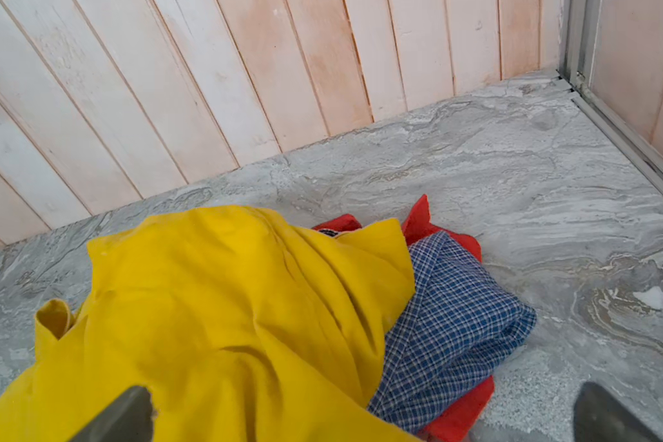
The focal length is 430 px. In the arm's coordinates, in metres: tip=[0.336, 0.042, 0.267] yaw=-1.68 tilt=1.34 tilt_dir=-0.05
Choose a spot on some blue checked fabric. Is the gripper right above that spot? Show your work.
Blue checked fabric: pixel (465, 323)
Spot straight below the gripper: below the image
Gap right in the image ≈ 0.027 m
Gap up in the image ≈ 0.120 m
Image right, in the arm's axes = (cos(yaw), sin(yaw)) = (cos(-1.68), sin(-1.68)) = (-0.109, -0.994)
Image up, in the arm's axes = (-sin(yaw), cos(yaw)) = (0.994, -0.109)
Move = gap right × image right + gap up × image up = 0.027 × (-0.109, -0.994) + 0.120 × (0.994, -0.109) = (0.116, -0.040) m
Target = tip + move = (0.336, 0.042) + (0.116, -0.040) = (0.452, 0.002) m
Length of the move = √(0.116² + (-0.040)²) = 0.123 m
Lined up (within 0.02 m)? 0.123 ≥ 0.02, so no
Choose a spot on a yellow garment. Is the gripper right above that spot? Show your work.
Yellow garment: pixel (242, 312)
Spot straight below the gripper: below the image
Gap right in the image ≈ -0.096 m
Gap up in the image ≈ 0.099 m
Image right, in the arm's axes = (cos(yaw), sin(yaw)) = (cos(-1.68), sin(-1.68)) = (-0.109, -0.994)
Image up, in the arm's axes = (-sin(yaw), cos(yaw)) = (0.994, -0.109)
Move = gap right × image right + gap up × image up = -0.096 × (-0.109, -0.994) + 0.099 × (0.994, -0.109) = (0.109, 0.085) m
Target = tip + move = (0.336, 0.042) + (0.109, 0.085) = (0.445, 0.127) m
Length of the move = √(0.109² + 0.085²) = 0.138 m
Lined up (within 0.02 m)? 0.138 ≥ 0.02, so no
